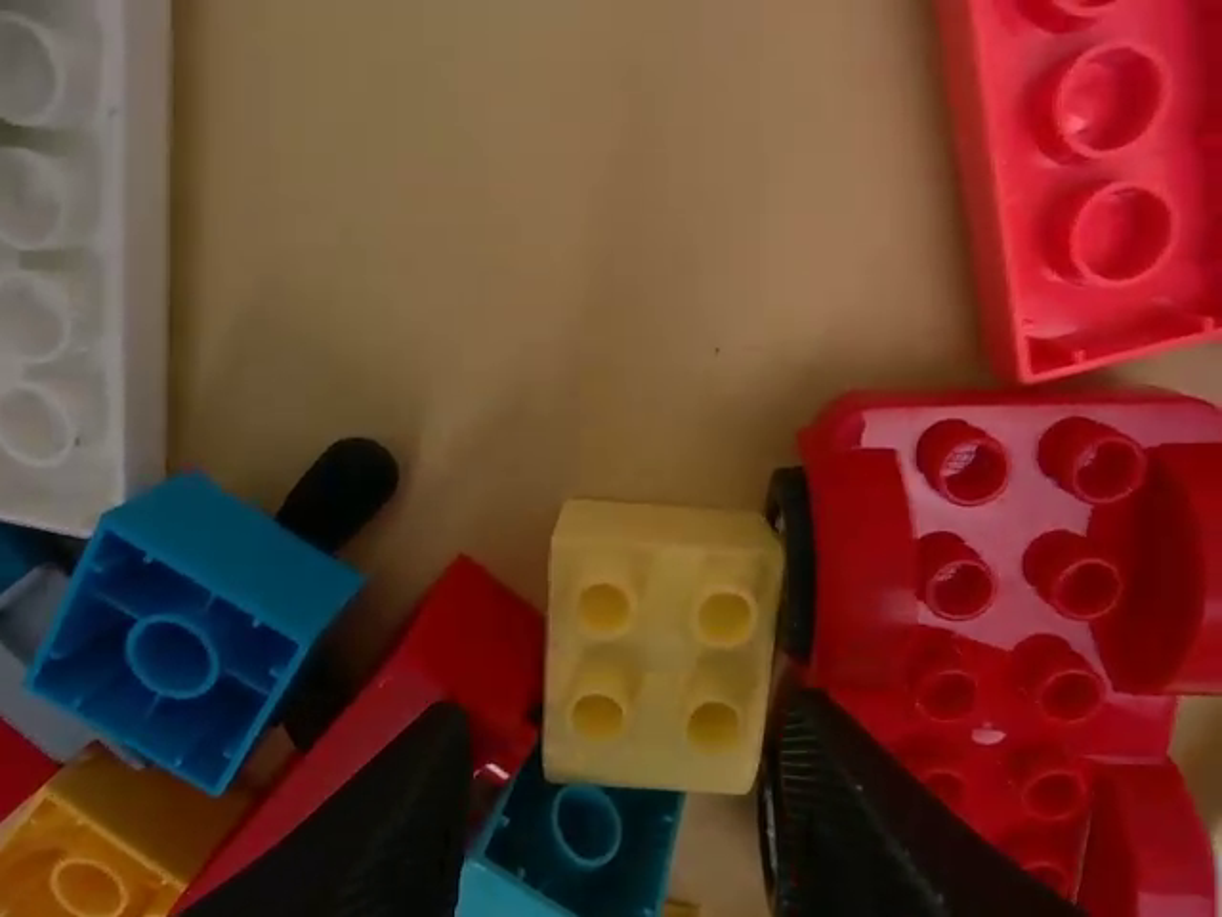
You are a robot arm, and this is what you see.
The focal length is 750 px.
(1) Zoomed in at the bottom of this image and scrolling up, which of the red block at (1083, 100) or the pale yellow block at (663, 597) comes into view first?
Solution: the pale yellow block
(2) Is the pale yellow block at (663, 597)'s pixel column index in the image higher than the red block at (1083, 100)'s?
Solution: no
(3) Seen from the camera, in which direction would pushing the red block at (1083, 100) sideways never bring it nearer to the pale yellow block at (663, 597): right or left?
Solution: right
